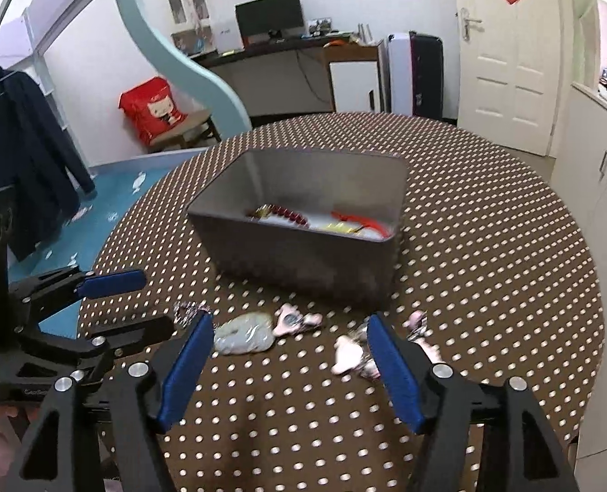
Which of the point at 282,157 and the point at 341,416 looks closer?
the point at 341,416

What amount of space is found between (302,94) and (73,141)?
176.2 centimetres

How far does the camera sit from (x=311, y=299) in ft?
0.66

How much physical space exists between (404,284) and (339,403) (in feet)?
0.32

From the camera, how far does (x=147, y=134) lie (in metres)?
1.52

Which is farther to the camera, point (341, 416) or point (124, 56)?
point (124, 56)

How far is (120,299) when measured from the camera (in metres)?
0.23

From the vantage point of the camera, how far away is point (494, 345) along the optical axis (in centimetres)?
14.6

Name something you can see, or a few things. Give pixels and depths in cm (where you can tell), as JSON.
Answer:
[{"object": "blue floor mat", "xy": [108, 185], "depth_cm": 110.9}, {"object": "red cord", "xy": [354, 219]}, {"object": "grey metal box", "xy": [303, 230], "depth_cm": 15.3}, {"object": "pale jade pendant", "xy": [244, 334], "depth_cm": 17.8}]

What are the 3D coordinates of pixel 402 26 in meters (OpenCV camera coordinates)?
(0.721, -1.531, 1.417)

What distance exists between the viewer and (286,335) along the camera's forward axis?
0.18 meters

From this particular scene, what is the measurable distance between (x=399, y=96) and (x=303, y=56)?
0.91 m

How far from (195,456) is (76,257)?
100.2 cm

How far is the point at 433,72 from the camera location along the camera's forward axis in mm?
1264

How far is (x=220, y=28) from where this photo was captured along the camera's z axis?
169.9cm

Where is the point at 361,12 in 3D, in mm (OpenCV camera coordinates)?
(438, -1644, 1433)

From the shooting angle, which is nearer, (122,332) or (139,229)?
(122,332)

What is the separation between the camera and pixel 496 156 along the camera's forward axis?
30.4 centimetres
